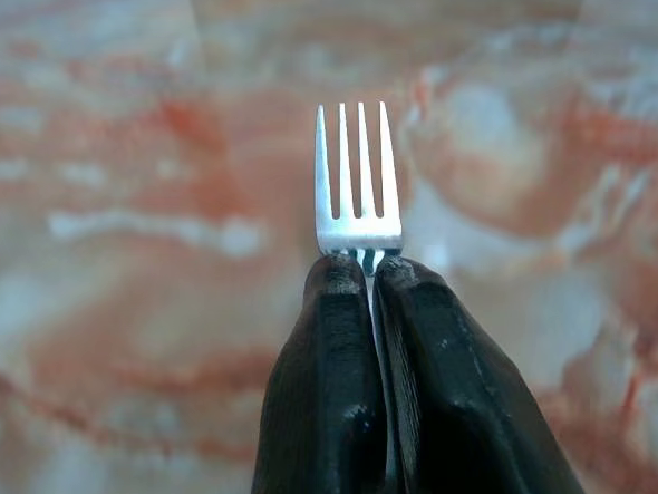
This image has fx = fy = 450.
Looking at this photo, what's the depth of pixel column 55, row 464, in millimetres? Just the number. 97
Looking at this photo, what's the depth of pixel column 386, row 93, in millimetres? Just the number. 203
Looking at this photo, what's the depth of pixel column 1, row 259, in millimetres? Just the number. 136
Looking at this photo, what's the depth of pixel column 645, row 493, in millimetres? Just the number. 93
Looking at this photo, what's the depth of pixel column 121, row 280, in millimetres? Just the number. 130
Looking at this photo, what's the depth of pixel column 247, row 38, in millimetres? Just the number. 248
